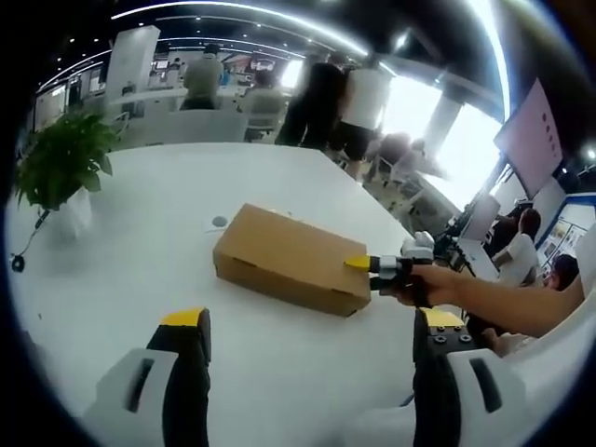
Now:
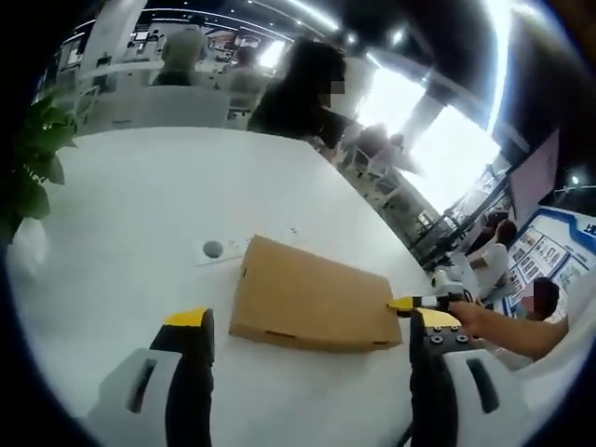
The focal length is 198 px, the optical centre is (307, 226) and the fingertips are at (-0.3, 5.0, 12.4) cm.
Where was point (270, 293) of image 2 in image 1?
[246, 236]
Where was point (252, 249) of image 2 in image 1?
[241, 211]
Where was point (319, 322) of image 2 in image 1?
[282, 261]
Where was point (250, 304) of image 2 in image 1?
[229, 242]
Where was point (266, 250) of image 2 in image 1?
[251, 212]
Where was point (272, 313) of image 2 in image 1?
[244, 248]
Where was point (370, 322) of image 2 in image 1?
[331, 273]
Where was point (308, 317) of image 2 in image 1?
[273, 256]
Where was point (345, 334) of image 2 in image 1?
[303, 275]
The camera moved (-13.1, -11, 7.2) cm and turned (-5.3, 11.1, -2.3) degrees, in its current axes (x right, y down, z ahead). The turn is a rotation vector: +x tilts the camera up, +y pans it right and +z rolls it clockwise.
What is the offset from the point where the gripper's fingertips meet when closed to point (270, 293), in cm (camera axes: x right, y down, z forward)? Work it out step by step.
Same point in image 1: (246, 236)
Lens distortion: small
With the camera's turn undone = (246, 236) rotated by (5.3, -11.1, 2.3) degrees = (201, 214)
Disparity in y = 214 - 293 = -79 px
Pixels from centre = 214 - 226 = -12 px
Depth = (focal length * move down - pixels from centre * move ahead) / disparity = (198 * (-11) - (-12) * 7.2) / (-79) = (-2178 - (-86.4)) / (-79) = -2091.6 / (-79) = 26.5 cm
Right of the camera ≈ -5.3 cm
Down from the camera ≈ 9.4 cm
From the fingertips = (right, down, depth) - fingertips = (-5.3, 9.4, 26.5) - (-0.3, 5.0, 12.4) = (-5.0, 4.4, 14.1) cm
Is that point where the fingertips would close? no
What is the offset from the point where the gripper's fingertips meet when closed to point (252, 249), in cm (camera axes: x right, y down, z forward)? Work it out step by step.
Same point in image 1: (241, 211)
Lens distortion: small
With the camera's turn undone = (241, 211) rotated by (5.3, -11.1, 2.3) degrees = (195, 186)
Disparity in y = 186 - 249 = -63 px
Pixels from centre = 186 - 226 = -40 px
Depth = (focal length * move down - pixels from centre * move ahead) / disparity = (198 * (-11) - (-40) * 7.2) / (-63) = (-2178 - (-288)) / (-63) = -1890 / (-63) = 30.0 cm
Right of the camera ≈ -8.6 cm
Down from the camera ≈ 3.6 cm
From the fingertips = (right, down, depth) - fingertips = (-8.6, 3.6, 30.0) - (-0.3, 5.0, 12.4) = (-8.3, -1.4, 17.6) cm
Is that point where the fingertips would close? no
